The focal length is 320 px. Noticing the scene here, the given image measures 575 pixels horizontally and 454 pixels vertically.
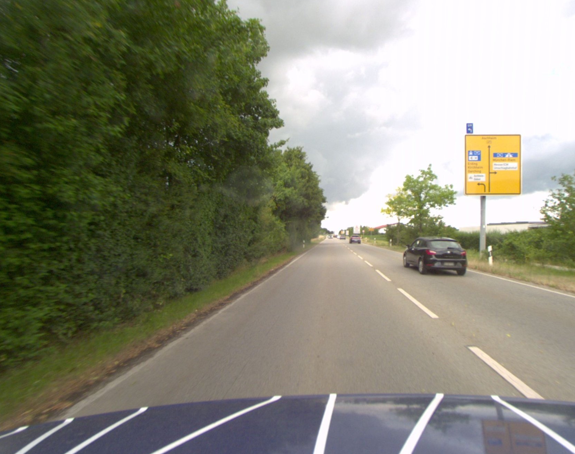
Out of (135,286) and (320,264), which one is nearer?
(135,286)

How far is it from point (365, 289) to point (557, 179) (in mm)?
7629

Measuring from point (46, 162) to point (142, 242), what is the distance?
2810mm

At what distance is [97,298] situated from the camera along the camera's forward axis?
5.74 meters

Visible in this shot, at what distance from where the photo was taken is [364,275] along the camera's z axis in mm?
11804

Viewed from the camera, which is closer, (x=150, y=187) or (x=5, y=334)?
(x=5, y=334)

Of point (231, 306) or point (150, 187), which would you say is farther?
point (231, 306)

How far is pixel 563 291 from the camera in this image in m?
7.50

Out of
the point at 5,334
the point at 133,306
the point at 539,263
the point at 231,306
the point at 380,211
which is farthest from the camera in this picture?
the point at 380,211

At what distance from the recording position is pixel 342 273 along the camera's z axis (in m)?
12.9

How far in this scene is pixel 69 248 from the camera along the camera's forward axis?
4.85m

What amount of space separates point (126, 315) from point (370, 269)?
9.96m

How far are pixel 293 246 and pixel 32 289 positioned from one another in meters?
27.7

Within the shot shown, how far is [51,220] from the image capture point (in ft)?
14.4

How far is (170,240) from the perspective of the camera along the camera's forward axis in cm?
757

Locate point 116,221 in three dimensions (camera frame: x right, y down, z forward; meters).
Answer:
(-2.85, -0.09, 5.93)

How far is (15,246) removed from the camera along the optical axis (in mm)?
4096

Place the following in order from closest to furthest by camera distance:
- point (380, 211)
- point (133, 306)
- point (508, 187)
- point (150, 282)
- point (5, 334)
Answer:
point (5, 334) → point (133, 306) → point (150, 282) → point (508, 187) → point (380, 211)

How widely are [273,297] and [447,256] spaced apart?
18.5ft

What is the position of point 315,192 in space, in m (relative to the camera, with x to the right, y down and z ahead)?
(2.85, -3.19, 29.18)

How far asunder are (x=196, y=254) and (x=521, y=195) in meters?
17.9

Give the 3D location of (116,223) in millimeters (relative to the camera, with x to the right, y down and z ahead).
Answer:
(-2837, -45, 5922)

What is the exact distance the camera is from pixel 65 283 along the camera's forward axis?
16.2ft
